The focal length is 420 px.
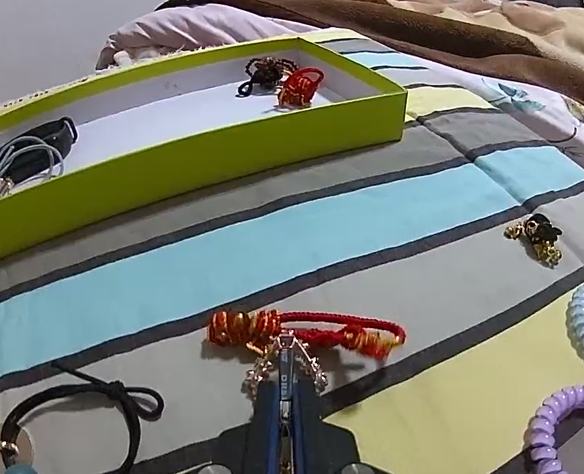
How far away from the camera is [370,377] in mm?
136

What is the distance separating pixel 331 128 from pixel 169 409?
170 mm

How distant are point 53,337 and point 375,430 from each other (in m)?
0.13

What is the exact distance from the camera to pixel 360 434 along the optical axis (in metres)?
0.12

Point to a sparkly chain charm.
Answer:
(283, 368)

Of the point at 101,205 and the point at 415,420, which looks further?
the point at 101,205

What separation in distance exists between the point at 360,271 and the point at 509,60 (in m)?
0.59

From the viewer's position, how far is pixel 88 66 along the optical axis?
119.7 cm

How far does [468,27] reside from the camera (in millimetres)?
623

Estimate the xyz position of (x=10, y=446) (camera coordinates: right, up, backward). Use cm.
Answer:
(-9.8, -7.0, -10.7)

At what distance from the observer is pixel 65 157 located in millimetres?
254

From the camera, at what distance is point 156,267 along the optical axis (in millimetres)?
176

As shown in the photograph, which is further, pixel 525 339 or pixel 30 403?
pixel 525 339

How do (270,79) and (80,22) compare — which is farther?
(80,22)

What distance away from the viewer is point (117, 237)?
0.627ft

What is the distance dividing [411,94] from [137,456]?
0.30 metres

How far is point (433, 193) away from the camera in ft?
0.72

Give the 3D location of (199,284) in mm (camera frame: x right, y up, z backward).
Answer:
(-38, -19, -169)
